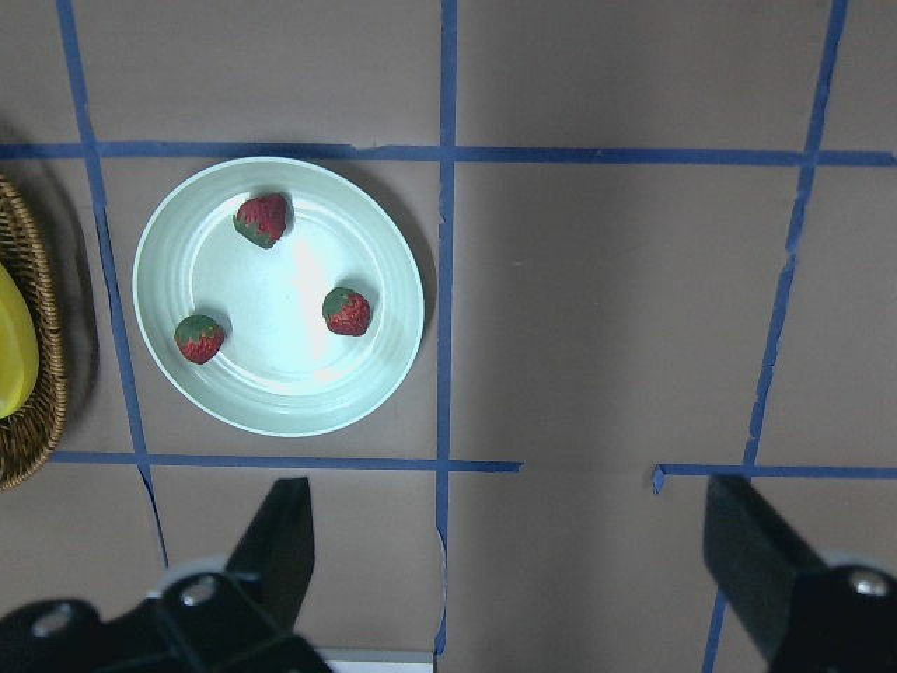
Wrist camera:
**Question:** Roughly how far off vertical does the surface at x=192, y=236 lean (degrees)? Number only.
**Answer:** 70

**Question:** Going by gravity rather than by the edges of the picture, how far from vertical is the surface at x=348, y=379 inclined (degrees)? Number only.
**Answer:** 70

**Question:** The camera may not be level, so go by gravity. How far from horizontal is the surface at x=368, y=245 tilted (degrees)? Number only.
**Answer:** 18

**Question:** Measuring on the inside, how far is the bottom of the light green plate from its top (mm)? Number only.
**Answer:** 20

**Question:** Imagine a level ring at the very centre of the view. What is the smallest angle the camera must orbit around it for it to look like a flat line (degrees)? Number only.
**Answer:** 70

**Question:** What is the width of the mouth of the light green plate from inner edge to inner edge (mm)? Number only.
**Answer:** 186

